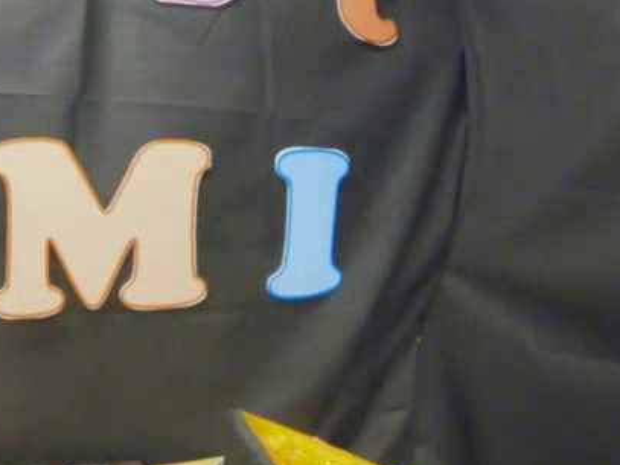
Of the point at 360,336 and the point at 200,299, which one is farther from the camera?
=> The point at 360,336, by depth.
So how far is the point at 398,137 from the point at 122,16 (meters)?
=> Just about 0.613 metres.
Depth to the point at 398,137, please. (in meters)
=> Maybe 1.042 metres.
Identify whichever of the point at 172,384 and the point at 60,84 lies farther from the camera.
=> The point at 172,384 sits farther back.
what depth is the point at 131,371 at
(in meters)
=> Roughly 0.750 metres.
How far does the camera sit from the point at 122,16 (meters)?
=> That's 0.712 metres.
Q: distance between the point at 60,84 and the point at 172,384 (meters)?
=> Best guess: 0.598 metres.
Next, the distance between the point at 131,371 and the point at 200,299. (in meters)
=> I'd say 0.178 metres.
